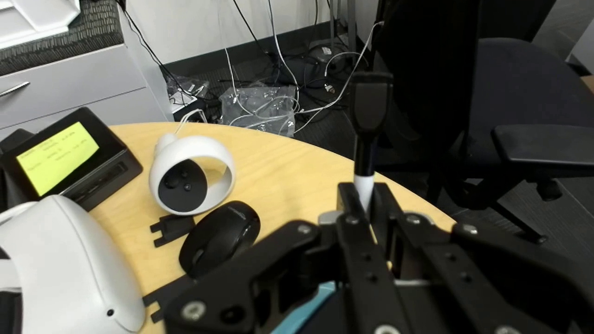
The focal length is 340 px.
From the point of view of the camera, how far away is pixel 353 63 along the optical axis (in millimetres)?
1629

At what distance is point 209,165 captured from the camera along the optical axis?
1.457ft

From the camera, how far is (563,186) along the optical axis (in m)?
1.203

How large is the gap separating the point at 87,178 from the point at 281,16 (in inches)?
56.68

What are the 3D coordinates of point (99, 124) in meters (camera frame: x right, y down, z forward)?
(-0.251, -0.055, 0.427)

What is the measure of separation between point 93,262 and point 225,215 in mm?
127

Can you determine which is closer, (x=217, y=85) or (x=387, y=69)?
(x=387, y=69)

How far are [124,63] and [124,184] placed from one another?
705 millimetres

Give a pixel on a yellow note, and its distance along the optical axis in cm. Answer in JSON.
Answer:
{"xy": [58, 158], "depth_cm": 39.8}

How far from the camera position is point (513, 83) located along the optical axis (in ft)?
2.857

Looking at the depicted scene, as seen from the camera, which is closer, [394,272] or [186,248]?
[394,272]

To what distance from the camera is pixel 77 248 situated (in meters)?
0.291

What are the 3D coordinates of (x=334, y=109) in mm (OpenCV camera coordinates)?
(154, -261, 1516)

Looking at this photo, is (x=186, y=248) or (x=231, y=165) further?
(x=231, y=165)

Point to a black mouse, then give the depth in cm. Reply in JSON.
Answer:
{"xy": [220, 236], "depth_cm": 35.3}

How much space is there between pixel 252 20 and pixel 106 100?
796mm

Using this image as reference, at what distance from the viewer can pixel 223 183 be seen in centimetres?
41.1

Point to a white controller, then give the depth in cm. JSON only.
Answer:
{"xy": [182, 185], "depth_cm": 39.4}

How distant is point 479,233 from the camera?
0.117 m

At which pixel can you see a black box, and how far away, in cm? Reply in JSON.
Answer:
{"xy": [112, 171], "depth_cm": 40.4}

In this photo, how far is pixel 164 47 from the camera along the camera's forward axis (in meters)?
1.505
